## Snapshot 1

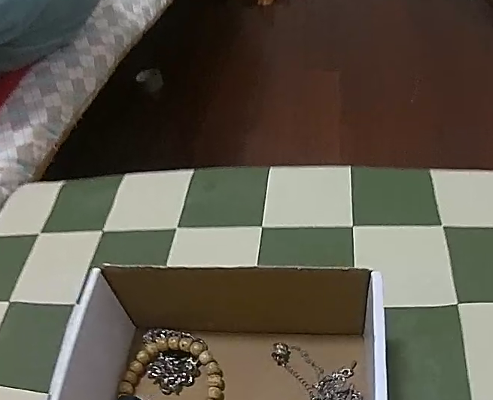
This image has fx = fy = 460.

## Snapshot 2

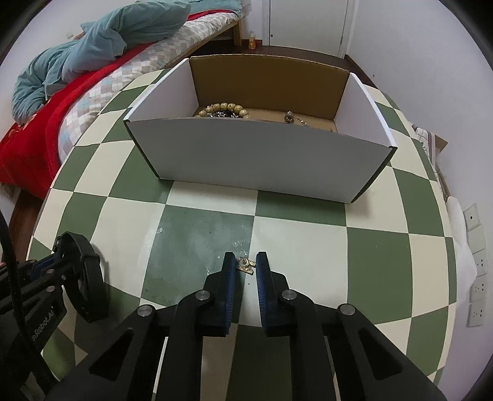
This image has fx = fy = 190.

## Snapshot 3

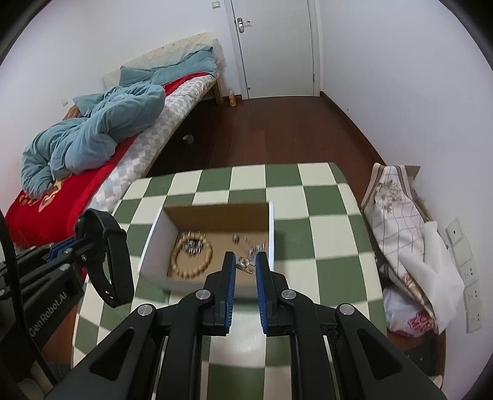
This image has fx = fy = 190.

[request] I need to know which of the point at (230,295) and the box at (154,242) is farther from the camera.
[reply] the box at (154,242)
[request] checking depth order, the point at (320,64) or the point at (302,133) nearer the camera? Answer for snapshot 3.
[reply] the point at (302,133)
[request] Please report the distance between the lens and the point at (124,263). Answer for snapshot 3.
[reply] 11.0 centimetres
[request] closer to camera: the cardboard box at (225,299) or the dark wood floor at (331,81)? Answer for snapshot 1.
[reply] the cardboard box
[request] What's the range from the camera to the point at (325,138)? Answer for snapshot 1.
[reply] 121.8 centimetres
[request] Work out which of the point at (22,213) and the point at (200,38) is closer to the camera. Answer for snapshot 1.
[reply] the point at (22,213)
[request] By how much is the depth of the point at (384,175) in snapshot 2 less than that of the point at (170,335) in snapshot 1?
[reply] 16.2 centimetres
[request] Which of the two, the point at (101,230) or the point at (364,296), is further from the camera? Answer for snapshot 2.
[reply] the point at (101,230)
